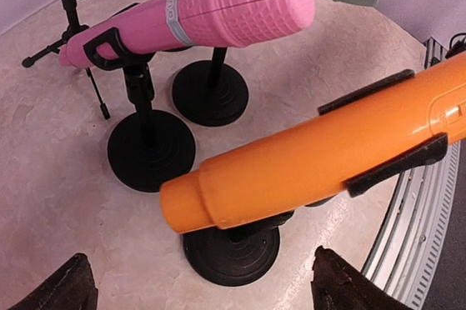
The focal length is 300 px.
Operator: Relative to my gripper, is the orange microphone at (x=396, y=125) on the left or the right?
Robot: Right
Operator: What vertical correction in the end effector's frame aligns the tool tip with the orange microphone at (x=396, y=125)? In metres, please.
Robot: Up: 0.049 m
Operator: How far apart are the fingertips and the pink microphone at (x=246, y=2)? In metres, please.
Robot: 0.105 m
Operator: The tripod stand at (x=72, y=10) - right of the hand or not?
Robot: No
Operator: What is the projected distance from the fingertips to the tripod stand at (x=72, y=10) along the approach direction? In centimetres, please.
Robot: 30.2 cm
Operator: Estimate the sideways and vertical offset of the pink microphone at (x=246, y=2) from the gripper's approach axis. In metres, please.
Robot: Right: 0.018 m; up: 0.082 m
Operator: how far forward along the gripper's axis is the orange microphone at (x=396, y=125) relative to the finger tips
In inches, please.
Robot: 0.5 in
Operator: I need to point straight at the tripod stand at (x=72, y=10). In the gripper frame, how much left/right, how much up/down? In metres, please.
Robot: Left: 0.163 m; up: 0.071 m
